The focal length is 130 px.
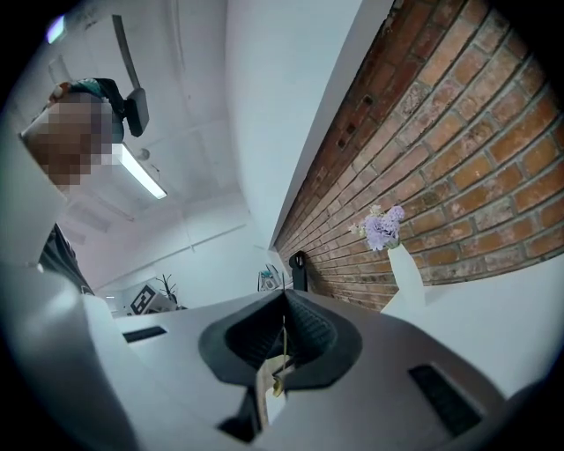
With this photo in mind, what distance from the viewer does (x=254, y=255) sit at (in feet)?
8.657

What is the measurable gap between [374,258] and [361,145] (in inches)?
18.75

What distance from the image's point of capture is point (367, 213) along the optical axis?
49.8 cm

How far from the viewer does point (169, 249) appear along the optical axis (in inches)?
90.93

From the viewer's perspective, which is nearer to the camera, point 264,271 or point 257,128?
point 257,128

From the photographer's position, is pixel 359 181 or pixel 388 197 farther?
pixel 359 181

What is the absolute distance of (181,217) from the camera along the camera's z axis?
260.6 cm

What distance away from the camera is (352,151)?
0.445 meters

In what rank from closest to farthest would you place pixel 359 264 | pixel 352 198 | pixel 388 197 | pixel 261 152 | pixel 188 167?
pixel 388 197 < pixel 352 198 < pixel 359 264 < pixel 261 152 < pixel 188 167

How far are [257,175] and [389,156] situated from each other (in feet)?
3.717

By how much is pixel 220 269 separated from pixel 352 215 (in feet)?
8.392

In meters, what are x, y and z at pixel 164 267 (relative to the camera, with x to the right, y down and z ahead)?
(-2.491, 0.844, 2.160)

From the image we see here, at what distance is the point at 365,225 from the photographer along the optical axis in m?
0.357

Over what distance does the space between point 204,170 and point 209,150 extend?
0.461m

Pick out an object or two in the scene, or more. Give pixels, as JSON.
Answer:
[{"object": "brick wall", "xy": [476, 131]}]

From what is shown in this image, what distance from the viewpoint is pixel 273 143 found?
0.693m

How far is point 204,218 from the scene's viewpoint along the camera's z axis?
2.703 m

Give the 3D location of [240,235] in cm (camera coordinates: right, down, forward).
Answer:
(-92.8, 18.6, 273.0)
